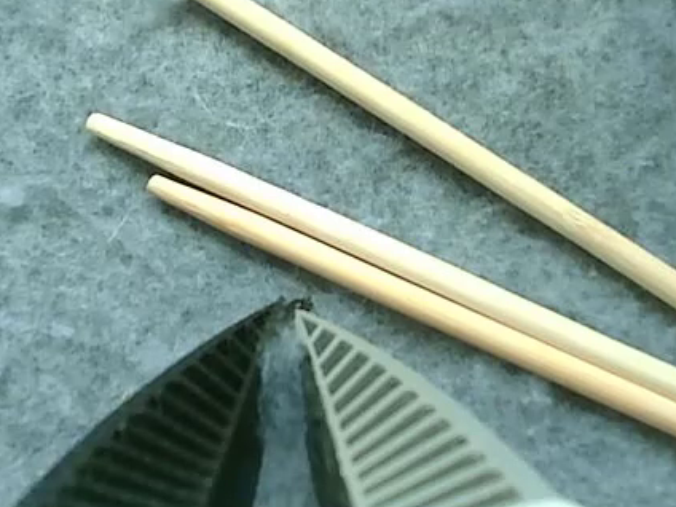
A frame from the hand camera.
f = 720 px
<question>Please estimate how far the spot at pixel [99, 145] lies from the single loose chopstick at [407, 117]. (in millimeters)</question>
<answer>About 59 millimeters, straight-line.</answer>
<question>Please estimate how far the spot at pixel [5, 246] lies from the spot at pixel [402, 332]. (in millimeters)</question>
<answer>About 78 millimeters, straight-line.</answer>
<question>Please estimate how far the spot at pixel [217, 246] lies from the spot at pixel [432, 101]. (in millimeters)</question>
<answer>About 49 millimeters, straight-line.</answer>
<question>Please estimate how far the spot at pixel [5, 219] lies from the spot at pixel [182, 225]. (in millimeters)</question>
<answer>About 35 millimeters, straight-line.</answer>
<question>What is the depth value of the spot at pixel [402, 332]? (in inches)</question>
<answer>The depth is 5.2 inches.</answer>
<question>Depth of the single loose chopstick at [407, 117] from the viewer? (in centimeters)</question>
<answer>The camera is 12.9 centimeters from the single loose chopstick at [407, 117].</answer>
